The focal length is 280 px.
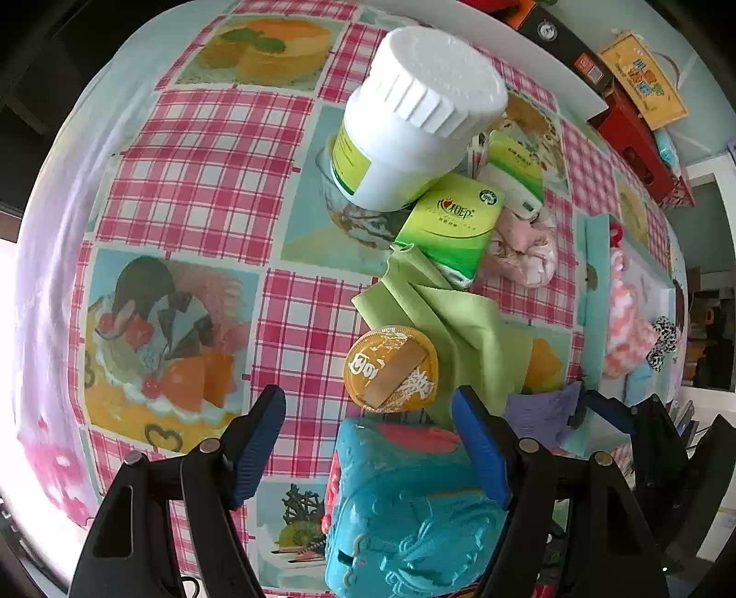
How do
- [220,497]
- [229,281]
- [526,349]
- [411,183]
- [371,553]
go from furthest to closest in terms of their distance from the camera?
[526,349], [229,281], [411,183], [371,553], [220,497]

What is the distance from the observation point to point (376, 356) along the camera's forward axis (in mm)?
139

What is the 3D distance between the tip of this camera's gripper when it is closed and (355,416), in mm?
35

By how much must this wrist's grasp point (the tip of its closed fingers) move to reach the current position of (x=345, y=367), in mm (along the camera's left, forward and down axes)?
(11, 13, -8)

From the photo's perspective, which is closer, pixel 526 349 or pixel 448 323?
pixel 448 323

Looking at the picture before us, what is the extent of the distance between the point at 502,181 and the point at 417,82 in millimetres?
108

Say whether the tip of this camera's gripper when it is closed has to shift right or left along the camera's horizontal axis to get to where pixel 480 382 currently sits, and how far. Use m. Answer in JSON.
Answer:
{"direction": "right", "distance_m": 0.069}

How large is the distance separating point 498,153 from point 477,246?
74 mm

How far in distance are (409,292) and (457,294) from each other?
2.6cm

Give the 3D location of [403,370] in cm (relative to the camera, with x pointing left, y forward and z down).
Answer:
(-1.8, 13.9, 2.7)

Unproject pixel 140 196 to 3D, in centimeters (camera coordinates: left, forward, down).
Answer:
(13.8, 11.9, -7.3)

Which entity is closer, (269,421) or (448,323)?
(269,421)

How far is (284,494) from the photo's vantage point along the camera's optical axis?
5.77 inches

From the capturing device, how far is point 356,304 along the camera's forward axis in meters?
0.152

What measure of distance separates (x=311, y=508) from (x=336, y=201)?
19.5 cm

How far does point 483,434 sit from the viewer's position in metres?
0.080

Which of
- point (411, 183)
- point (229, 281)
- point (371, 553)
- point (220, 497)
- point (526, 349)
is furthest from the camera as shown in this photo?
point (526, 349)

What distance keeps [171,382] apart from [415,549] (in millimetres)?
145

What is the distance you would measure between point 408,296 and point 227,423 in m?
0.124

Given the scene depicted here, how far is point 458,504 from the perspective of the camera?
0.081 m

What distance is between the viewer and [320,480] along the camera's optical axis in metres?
0.154

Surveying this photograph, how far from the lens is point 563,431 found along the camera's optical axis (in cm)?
18.4

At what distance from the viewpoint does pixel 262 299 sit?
14.5 cm

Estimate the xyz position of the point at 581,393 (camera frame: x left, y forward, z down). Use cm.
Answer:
(-18.7, 18.7, 6.7)

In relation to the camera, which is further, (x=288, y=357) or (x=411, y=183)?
(x=288, y=357)

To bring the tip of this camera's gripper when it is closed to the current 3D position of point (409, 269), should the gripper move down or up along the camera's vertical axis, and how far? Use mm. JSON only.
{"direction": "up", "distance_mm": 59}

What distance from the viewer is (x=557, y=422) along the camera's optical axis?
0.576ft
